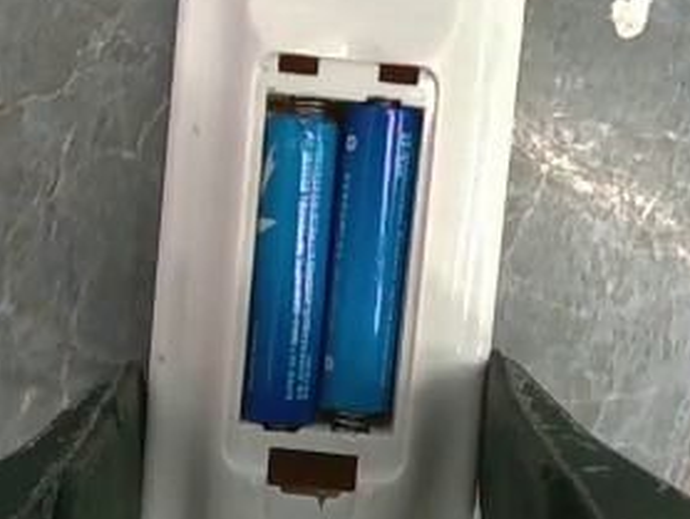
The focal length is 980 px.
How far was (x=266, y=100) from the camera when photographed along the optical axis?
13.3 centimetres

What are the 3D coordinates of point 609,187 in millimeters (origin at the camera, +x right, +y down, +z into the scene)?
(42, -11, 155)

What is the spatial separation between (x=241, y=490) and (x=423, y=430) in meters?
0.03

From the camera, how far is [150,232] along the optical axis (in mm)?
151

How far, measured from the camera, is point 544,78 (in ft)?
0.50

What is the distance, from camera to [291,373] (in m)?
0.13

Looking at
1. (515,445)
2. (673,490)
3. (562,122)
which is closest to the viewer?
(673,490)

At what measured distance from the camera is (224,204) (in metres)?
0.13

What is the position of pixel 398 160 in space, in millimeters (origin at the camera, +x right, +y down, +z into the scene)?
(7, -14, 134)

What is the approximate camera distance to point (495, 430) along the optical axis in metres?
0.13

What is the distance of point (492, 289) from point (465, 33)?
3.6cm

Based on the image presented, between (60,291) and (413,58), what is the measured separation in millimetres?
65

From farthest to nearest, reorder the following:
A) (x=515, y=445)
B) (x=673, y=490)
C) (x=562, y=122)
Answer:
1. (x=562, y=122)
2. (x=515, y=445)
3. (x=673, y=490)

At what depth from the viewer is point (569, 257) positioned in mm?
155

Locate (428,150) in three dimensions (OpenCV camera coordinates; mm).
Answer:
(11, -15, 135)

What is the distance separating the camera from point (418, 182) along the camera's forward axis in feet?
0.44

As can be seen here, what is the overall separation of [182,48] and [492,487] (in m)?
0.07

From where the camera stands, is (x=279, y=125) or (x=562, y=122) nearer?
(x=279, y=125)

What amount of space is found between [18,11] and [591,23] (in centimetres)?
8.9

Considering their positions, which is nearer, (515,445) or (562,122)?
(515,445)

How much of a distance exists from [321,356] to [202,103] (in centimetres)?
3.9

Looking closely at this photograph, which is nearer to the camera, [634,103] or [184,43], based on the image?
[184,43]

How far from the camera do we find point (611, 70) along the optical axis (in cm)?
15.4
